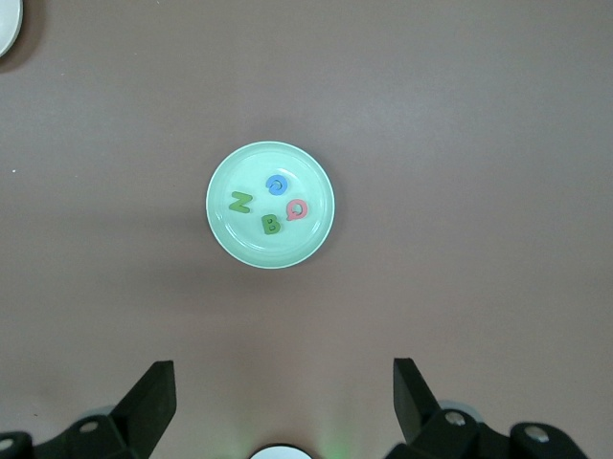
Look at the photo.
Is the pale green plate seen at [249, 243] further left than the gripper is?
yep
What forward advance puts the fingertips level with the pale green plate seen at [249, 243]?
approx. 0.440m
